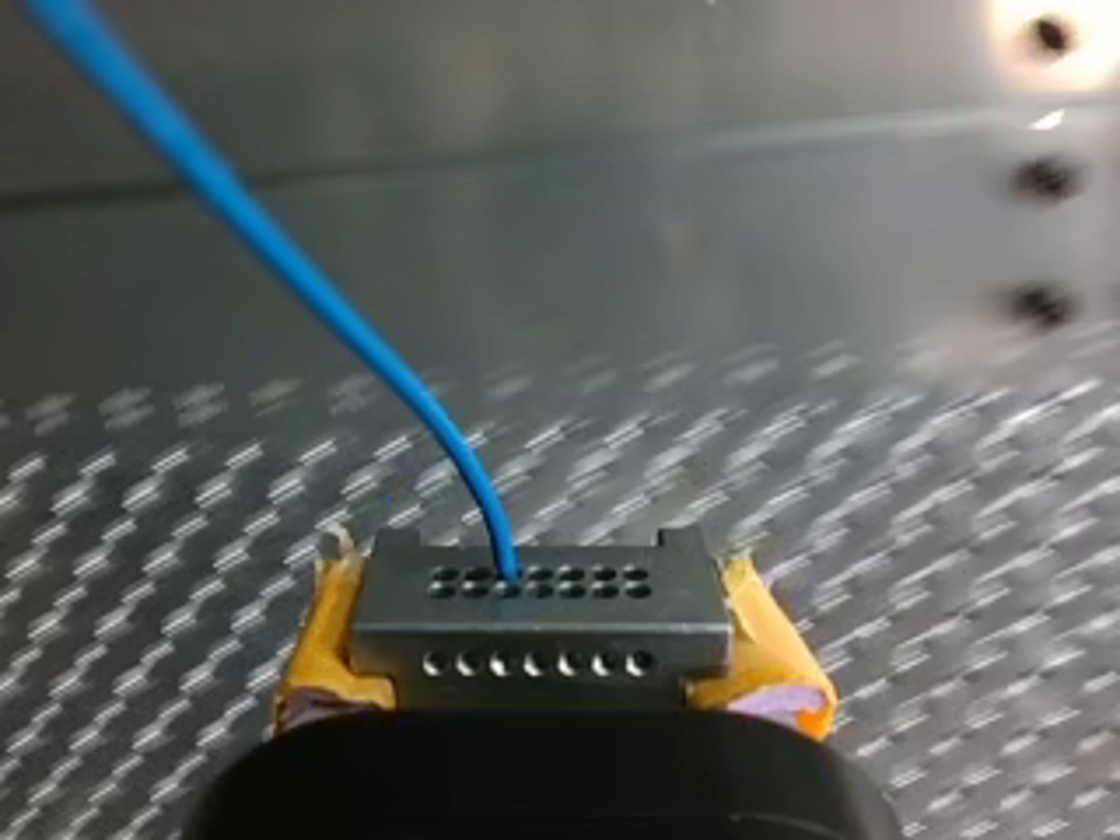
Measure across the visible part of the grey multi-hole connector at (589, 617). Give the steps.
Physical size ≈ 4.4 cm
Edges: (355, 617), (729, 617)
Size in the image = 729 - 355 = 374 px
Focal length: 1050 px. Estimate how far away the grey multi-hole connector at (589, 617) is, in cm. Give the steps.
Depth = focal length · physical size / size in the image = 1050 · 4.4 / 374 = 12.4 cm
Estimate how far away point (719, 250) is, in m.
0.246
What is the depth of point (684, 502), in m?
0.272
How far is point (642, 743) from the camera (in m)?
0.087
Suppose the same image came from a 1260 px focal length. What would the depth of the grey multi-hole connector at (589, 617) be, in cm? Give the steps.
Depth = focal length · physical size / size in the image = 1260 · 4.4 / 374 = 14.8 cm
